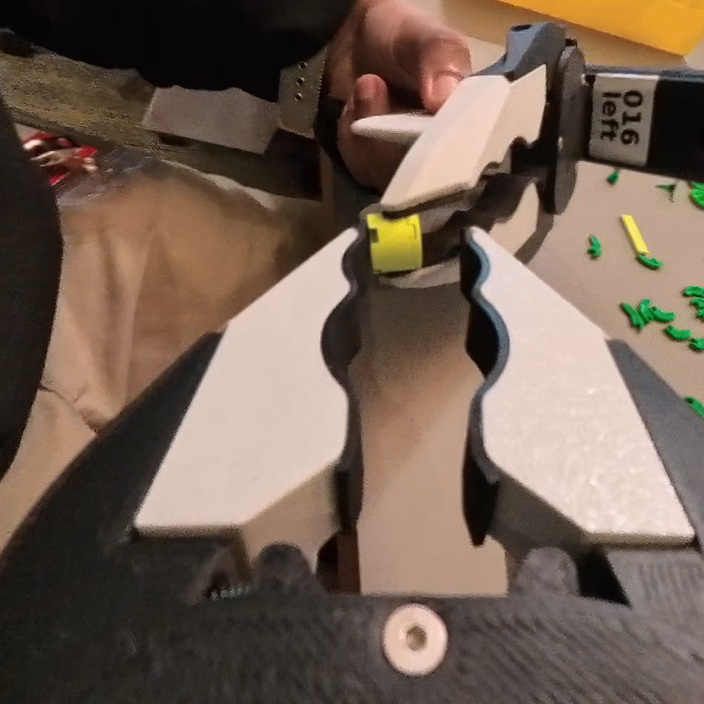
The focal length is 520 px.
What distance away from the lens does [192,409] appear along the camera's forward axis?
85 mm

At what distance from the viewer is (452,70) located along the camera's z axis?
18.0cm

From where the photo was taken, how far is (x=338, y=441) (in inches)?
3.05

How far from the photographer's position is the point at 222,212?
1.084 ft

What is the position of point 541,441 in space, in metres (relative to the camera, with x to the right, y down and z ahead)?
(0.028, 0.012, 0.074)

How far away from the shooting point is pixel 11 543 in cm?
7.2

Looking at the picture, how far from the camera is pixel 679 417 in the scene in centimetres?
7.4

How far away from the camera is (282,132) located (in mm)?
1013

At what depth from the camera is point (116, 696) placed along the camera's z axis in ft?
0.18

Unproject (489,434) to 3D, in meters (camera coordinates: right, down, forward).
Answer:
(0.020, 0.011, 0.076)

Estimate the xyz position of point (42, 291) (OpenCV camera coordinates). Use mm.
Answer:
(-118, -27, 222)

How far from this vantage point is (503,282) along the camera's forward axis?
0.10 metres
